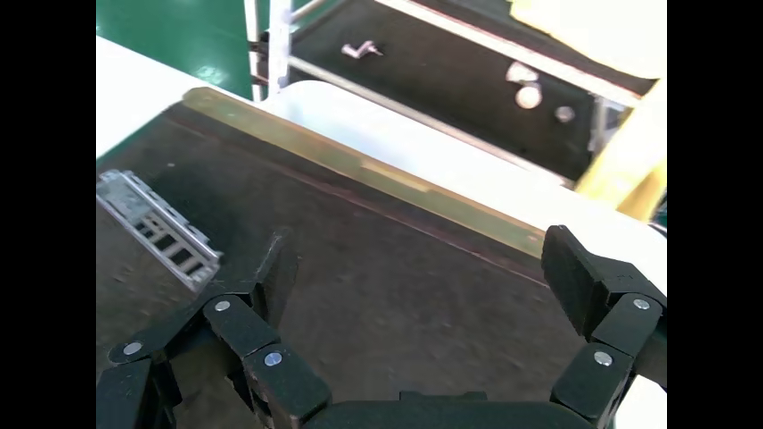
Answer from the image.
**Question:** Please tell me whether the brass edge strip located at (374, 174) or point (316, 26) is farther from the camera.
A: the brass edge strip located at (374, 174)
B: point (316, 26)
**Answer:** B: point (316, 26)

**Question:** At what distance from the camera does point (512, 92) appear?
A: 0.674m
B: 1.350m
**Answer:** B: 1.350m

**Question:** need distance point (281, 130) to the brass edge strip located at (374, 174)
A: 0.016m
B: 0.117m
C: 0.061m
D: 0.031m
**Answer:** B: 0.117m

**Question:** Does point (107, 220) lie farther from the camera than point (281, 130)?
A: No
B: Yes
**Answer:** A: No

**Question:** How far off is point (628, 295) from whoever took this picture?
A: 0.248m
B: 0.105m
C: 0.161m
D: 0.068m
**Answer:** B: 0.105m

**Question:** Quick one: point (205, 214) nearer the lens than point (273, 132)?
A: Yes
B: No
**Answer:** A: Yes

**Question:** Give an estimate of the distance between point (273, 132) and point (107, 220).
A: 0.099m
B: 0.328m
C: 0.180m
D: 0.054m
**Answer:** C: 0.180m

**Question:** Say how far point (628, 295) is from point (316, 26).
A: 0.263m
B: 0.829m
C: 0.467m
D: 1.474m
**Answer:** D: 1.474m

